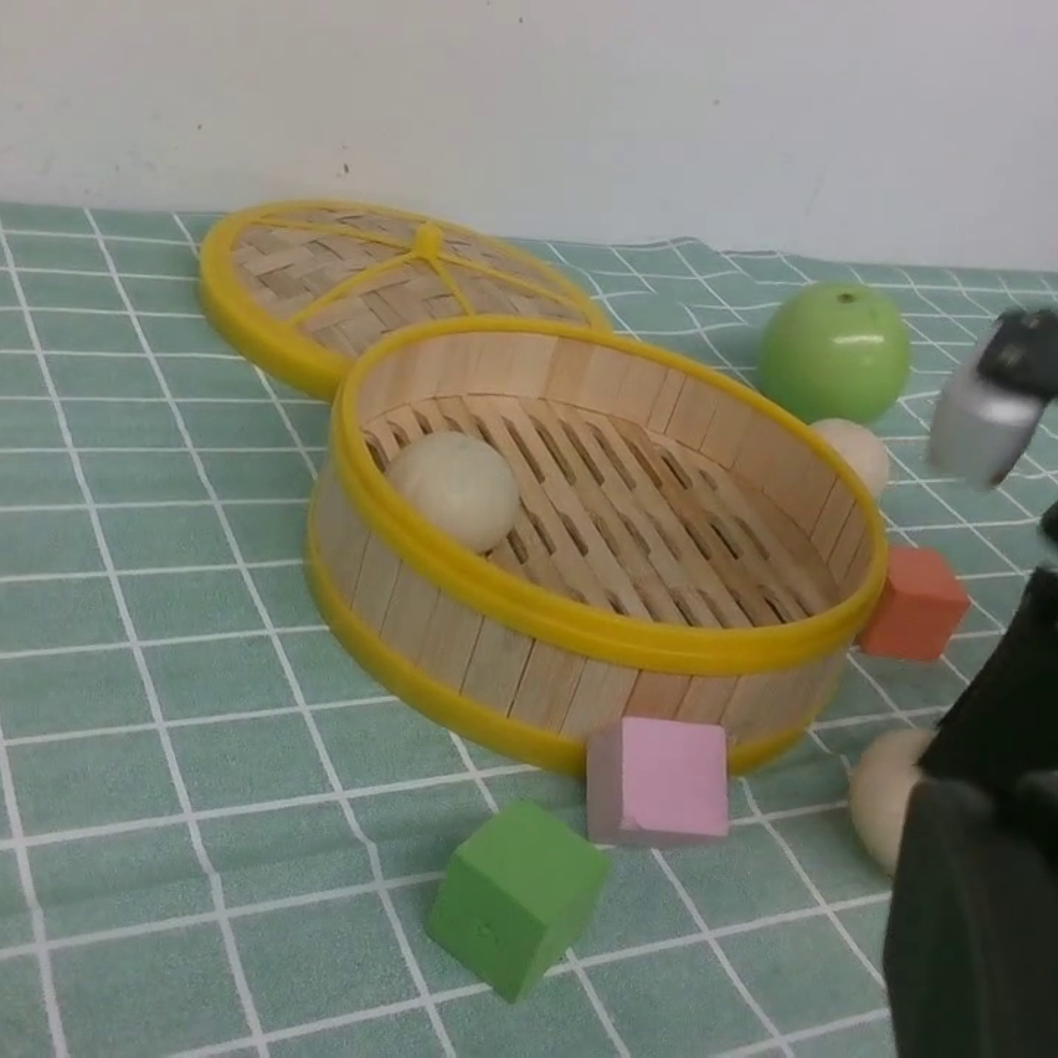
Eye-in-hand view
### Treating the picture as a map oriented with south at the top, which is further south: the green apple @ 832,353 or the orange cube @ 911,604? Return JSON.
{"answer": "the green apple"}

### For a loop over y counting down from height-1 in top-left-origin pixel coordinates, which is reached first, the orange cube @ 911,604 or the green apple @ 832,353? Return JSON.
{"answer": "the orange cube"}

